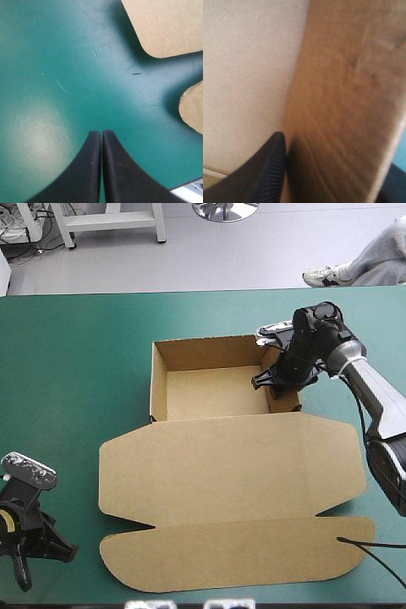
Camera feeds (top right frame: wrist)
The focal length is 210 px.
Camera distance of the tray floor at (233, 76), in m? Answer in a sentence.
Along the camera's viewing axis, the tray floor at (233, 76) is 0.156 meters out.
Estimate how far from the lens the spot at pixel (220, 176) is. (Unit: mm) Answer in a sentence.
In camera coordinates, the spot at pixel (220, 176) has a depth of 180 millimeters.
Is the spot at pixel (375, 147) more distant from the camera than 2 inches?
Yes.
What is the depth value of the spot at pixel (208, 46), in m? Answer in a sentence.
The estimated depth of the spot at pixel (208, 46) from the camera is 0.151 meters.
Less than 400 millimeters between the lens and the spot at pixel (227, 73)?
Yes.
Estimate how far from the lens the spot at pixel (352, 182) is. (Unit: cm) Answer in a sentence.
Seen from the camera, the spot at pixel (352, 182) lies at a depth of 8.1 centimeters.
